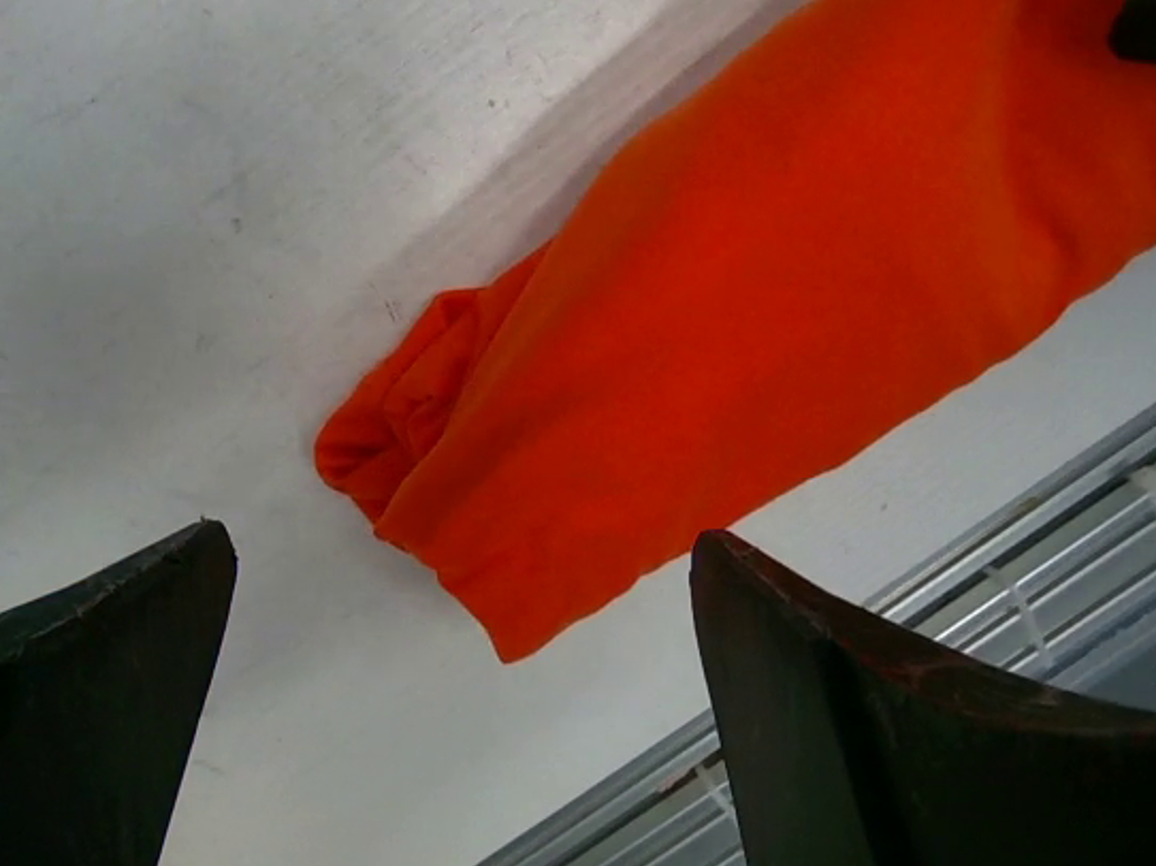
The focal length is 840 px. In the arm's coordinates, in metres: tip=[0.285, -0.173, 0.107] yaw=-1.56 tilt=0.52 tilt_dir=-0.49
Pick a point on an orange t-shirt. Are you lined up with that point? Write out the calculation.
Orange t-shirt: pixel (824, 295)
Spot straight below the gripper: (394, 401)
Offset right in the picture ≈ 0.089 m
Offset up in the picture ≈ 0.032 m
Picture right, in the arm's axes = (cos(yaw), sin(yaw)) = (cos(-1.56), sin(-1.56)) = (0.011, -1.000)
Picture up, in the arm's axes = (-sin(yaw), cos(yaw)) = (1.000, 0.011)
Move = offset right × picture right + offset up × picture up = 0.089 × (0.011, -1.000) + 0.032 × (1.000, 0.011) = (0.033, -0.089) m
Target = tip + move = (0.285, -0.173) + (0.033, -0.089) = (0.318, -0.262) m
Length of the move = √(0.033² + (-0.089)²) = 0.095 m
Lined up (within 0.02 m)? 0.095 ≥ 0.02, so no
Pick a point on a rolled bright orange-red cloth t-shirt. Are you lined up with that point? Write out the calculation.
Rolled bright orange-red cloth t-shirt: pixel (760, 295)
Spot straight below the gripper: (394, 401)
Offset right in the picture ≈ 0.073 m
Offset up in the picture ≈ 0.033 m
Picture right, in the arm's axes = (cos(yaw), sin(yaw)) = (cos(-1.56), sin(-1.56)) = (0.011, -1.000)
Picture up, in the arm's axes = (-sin(yaw), cos(yaw)) = (1.000, 0.011)
Move = offset right × picture right + offset up × picture up = 0.073 × (0.011, -1.000) + 0.033 × (1.000, 0.011) = (0.034, -0.073) m
Target = tip + move = (0.285, -0.173) + (0.034, -0.073) = (0.319, -0.246) m
Length of the move = √(0.034² + (-0.073)²) = 0.081 m
Lined up (within 0.02 m)? 0.081 ≥ 0.02, so no
